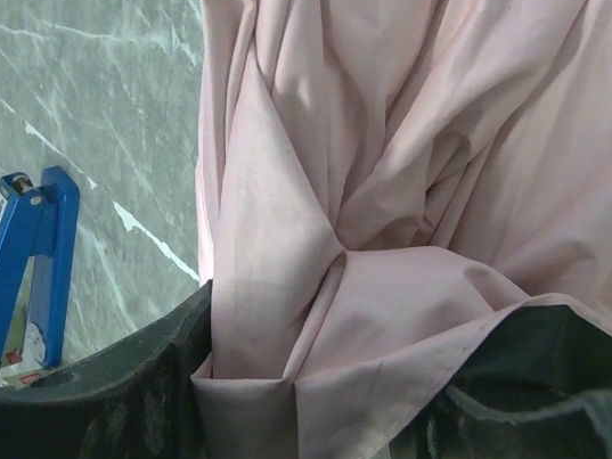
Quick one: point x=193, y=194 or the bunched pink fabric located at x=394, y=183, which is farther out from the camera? point x=193, y=194
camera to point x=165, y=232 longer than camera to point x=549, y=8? Yep
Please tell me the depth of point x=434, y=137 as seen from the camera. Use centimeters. 12.4
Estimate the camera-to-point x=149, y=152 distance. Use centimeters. 23.8
